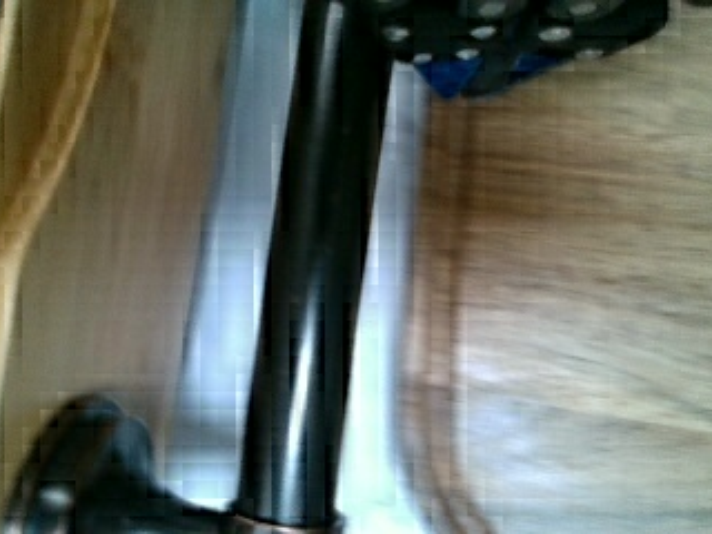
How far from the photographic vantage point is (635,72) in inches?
8.45

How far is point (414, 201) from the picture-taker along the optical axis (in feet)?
0.716

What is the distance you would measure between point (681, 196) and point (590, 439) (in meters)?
0.077

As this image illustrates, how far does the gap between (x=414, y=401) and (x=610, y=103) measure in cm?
10.9

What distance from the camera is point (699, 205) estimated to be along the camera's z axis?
20.9 cm

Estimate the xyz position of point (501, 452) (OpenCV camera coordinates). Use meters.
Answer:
(0.043, 0.055, 0.208)

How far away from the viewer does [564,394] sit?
20.8cm

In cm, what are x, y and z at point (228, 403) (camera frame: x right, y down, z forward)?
(-4.1, 4.4, 21.7)

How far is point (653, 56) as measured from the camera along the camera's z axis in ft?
0.703

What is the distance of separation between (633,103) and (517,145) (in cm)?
3.6

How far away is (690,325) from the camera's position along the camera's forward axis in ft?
0.676

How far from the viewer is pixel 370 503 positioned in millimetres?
211

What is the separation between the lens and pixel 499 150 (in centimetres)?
21.7
